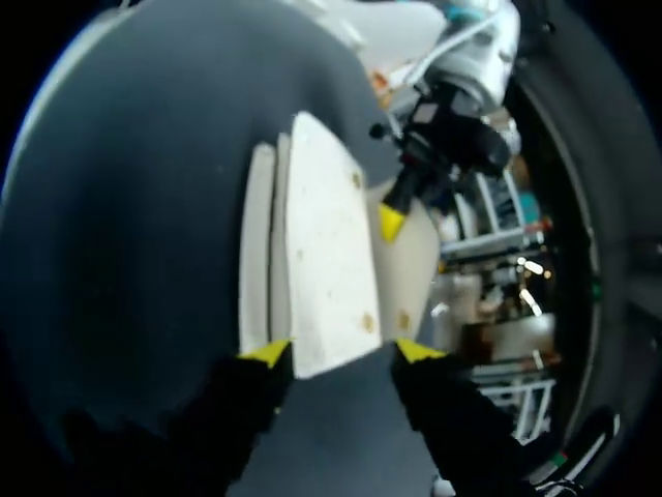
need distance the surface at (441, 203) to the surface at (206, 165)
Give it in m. 2.881
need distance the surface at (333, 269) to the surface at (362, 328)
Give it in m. 0.061
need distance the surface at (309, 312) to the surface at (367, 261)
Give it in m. 0.094
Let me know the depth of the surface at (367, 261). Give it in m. 0.211
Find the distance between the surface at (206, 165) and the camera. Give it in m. 0.144
